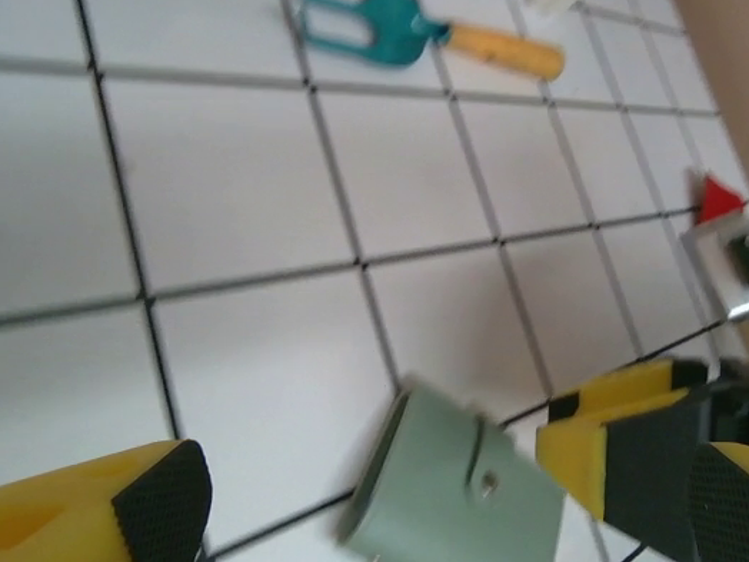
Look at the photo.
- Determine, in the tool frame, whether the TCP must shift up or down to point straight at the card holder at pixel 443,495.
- Shift down.
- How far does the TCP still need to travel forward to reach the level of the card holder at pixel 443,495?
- 11.2 cm from the fingertips.
